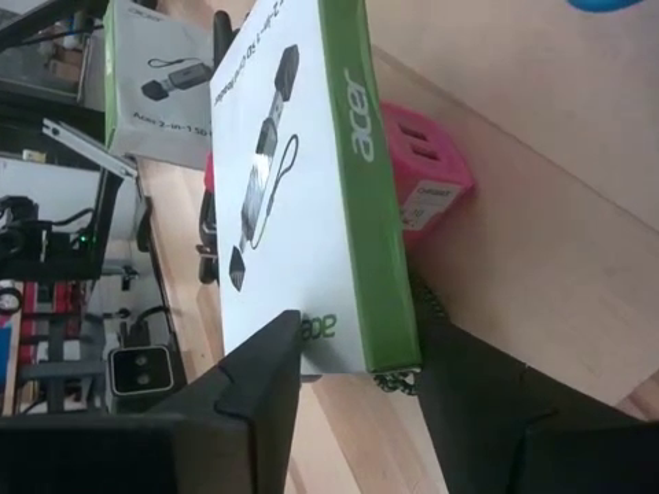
Judging by depth only, is the spot at pixel column 308, row 452 nearer to the viewer than the spot at pixel column 387, row 117? Write 1 for yes and 0 for no.
=> 0
Tell me how far into the scene the spot at pixel column 18, row 93 sits, measured from the camera. Spell it out.
=> twenty-two inches
What's the depth to the spot at pixel column 331, row 109? Spell it out.
=> four inches
If I'm looking through this camera, how far away is the spot at pixel column 596, row 324? Spell it out.
=> four inches
Would you say the spot at pixel column 243, row 236 sits under 8 inches away from the camera? Write 1 for yes and 0 for no.
=> 1
Checking: how far is the spot at pixel column 457, row 40 from my camera right now? Spell it out.
=> six inches
How far would I have to move to get from the spot at pixel column 387, row 117 to the spot at pixel column 18, row 93 in a straight line? Spell it out.
=> twenty-four inches
